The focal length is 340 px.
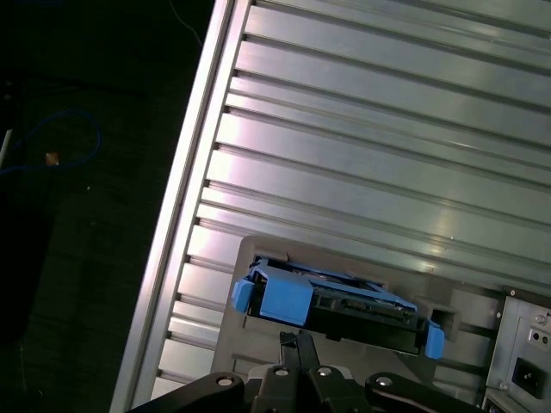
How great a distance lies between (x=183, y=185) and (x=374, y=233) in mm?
202

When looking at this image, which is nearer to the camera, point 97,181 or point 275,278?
point 275,278

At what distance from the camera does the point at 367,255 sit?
1.136 ft

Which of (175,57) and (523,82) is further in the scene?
(175,57)

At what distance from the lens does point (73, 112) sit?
1.156 metres

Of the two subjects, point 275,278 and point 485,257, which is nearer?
point 275,278

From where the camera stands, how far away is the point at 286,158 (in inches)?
13.77

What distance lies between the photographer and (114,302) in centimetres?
112.8

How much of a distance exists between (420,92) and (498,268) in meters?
0.198

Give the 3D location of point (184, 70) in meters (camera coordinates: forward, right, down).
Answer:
(1.150, -0.309, -0.475)

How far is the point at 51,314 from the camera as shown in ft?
3.697

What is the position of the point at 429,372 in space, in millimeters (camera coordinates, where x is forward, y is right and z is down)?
(338, 154, 163)

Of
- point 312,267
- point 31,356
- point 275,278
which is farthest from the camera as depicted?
point 31,356

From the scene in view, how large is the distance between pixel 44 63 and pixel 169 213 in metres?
1.183

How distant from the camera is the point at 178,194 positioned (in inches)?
13.67

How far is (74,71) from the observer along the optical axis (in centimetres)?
116.0

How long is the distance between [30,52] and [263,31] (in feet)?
3.970

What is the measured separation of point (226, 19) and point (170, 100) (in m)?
0.863

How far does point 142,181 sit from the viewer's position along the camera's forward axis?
1.141 meters

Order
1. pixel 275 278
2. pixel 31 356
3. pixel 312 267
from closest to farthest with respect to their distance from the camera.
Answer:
pixel 275 278 < pixel 312 267 < pixel 31 356

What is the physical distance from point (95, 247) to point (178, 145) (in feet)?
3.147

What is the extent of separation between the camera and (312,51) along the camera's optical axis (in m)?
0.353

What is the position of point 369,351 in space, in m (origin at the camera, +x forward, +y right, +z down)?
(0.337, 0.093, 0.140)
